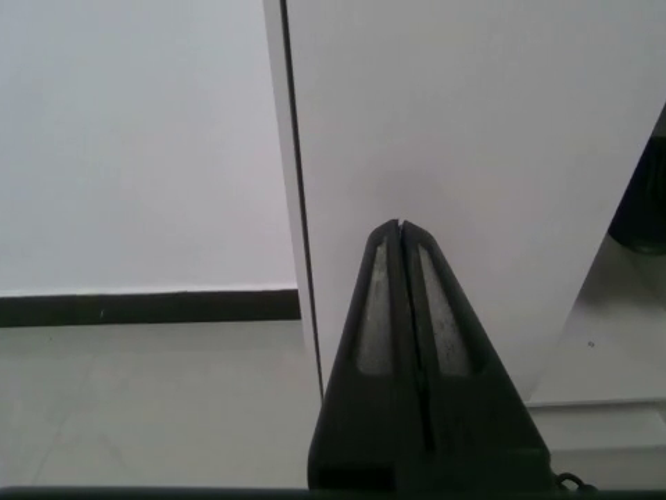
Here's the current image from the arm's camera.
depth to point 92,92 = 0.633 metres.
point 140,242 depth estimate = 0.787 metres.
point 662,293 distance from viewpoint = 0.690 metres.
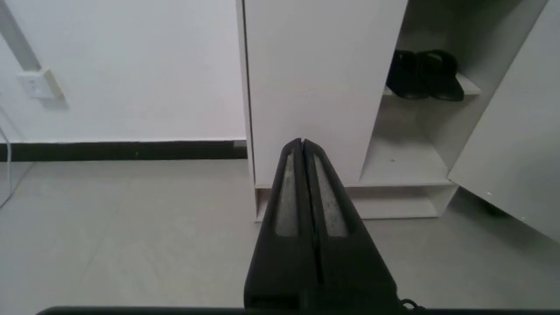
depth to the closed door at 307,69 = 0.550 metres.
point 17,133 depth estimate = 0.966 metres.
point 524,268 distance from viewpoint = 0.789 metres.
